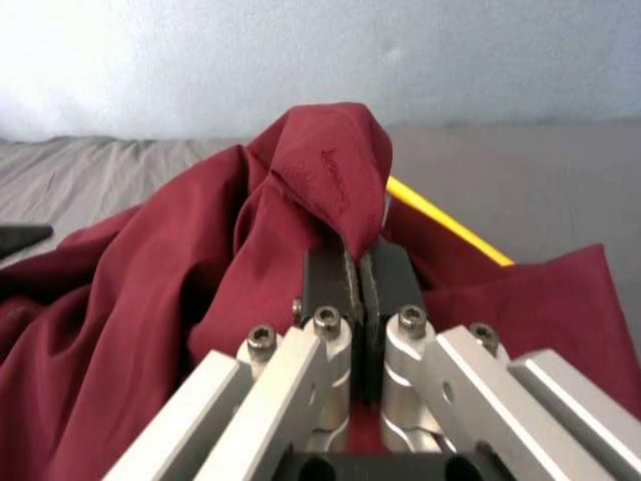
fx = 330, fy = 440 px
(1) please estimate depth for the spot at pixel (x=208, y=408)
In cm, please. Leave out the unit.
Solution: 6.8
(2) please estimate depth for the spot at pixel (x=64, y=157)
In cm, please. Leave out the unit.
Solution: 65.3
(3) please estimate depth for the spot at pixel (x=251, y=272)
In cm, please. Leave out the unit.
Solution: 14.2
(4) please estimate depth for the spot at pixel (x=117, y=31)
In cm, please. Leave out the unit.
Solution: 53.5
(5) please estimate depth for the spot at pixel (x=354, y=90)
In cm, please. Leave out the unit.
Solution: 42.7
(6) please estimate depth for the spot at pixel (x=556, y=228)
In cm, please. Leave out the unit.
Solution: 25.7
